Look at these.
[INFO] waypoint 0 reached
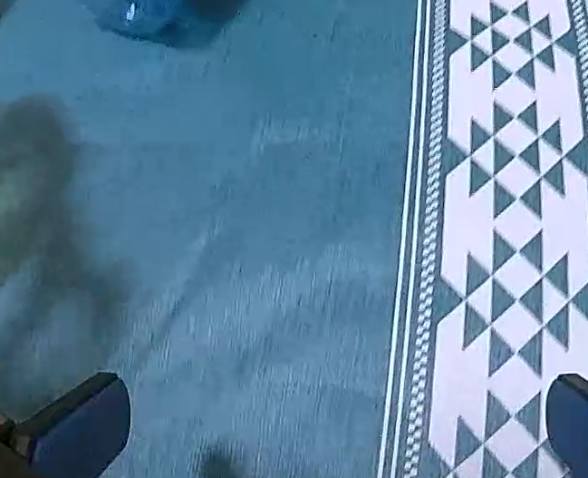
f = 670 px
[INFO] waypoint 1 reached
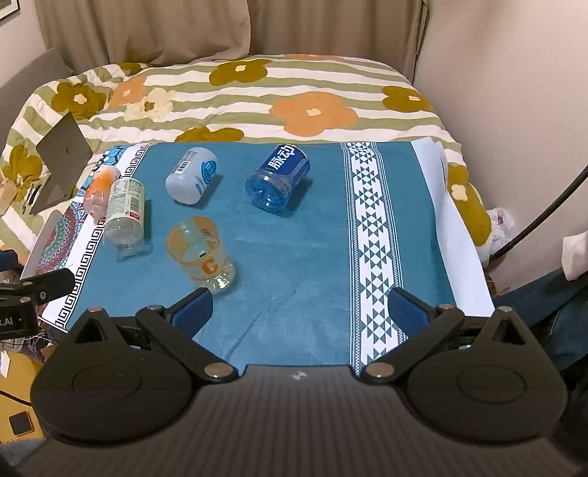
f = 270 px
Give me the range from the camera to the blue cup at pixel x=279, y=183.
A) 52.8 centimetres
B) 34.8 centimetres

B

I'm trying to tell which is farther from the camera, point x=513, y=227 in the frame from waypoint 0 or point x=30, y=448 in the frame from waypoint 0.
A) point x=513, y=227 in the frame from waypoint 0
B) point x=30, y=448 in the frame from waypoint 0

A

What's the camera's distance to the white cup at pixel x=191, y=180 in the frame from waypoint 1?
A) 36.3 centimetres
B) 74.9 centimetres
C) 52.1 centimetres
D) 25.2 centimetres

A

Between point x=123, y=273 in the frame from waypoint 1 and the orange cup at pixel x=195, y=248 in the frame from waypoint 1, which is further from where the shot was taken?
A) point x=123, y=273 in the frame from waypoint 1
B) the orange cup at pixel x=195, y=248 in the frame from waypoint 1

A

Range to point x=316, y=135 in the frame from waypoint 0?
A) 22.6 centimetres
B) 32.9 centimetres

A

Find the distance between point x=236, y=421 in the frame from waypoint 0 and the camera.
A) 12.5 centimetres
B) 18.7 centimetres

B

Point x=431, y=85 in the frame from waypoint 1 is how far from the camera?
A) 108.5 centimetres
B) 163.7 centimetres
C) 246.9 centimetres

A

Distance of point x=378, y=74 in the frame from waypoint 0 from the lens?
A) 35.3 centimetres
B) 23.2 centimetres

B

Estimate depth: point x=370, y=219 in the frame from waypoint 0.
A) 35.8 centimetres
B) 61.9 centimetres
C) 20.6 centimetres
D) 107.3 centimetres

C

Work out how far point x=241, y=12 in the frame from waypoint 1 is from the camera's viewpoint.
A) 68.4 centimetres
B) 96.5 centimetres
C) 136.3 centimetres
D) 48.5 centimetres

B

